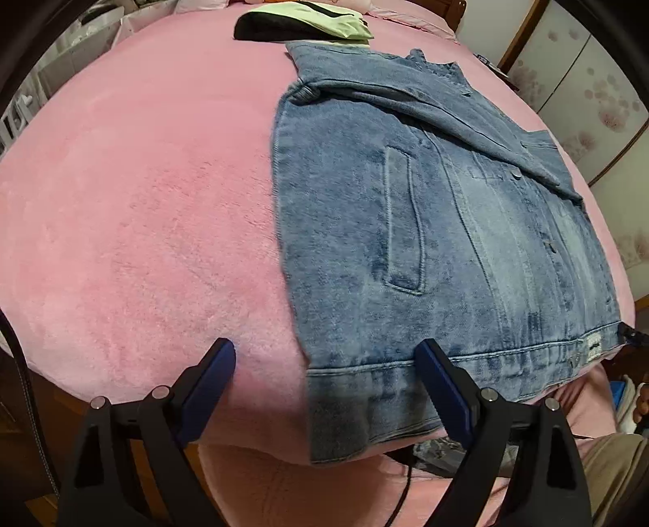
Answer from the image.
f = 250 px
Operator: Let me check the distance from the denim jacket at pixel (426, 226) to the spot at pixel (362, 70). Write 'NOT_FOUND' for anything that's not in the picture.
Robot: approximately 24.3 centimeters
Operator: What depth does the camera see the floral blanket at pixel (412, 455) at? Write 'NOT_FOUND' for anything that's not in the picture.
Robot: NOT_FOUND
